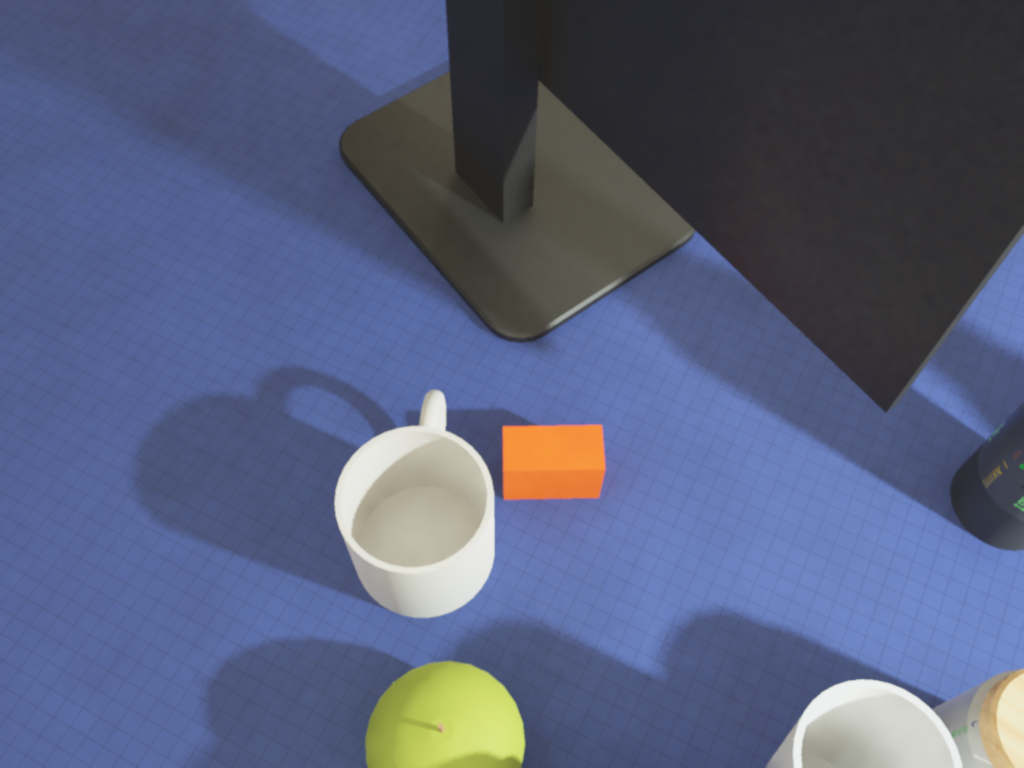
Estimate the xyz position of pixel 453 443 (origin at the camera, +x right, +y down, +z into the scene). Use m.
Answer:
(-0.030, 0.031, 0.525)

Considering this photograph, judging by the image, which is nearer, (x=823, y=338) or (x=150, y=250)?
(x=823, y=338)

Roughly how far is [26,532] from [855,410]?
496 mm

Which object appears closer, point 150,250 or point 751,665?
point 751,665

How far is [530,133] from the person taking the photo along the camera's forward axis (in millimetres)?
616

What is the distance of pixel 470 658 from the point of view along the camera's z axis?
544mm

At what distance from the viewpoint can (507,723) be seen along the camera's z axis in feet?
1.549

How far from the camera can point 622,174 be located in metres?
0.695

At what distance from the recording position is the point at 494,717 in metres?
0.468

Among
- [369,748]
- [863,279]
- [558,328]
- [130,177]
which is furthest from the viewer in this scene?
[130,177]

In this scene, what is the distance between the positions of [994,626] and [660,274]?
0.946ft

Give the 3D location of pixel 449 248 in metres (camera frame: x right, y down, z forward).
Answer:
(-0.041, -0.089, 0.663)

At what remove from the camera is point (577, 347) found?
0.639 metres

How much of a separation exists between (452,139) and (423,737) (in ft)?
1.368

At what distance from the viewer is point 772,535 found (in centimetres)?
58.0

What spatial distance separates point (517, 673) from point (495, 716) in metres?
0.073

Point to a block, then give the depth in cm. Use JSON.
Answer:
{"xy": [553, 462], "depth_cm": 55.6}

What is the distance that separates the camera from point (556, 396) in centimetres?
62.2
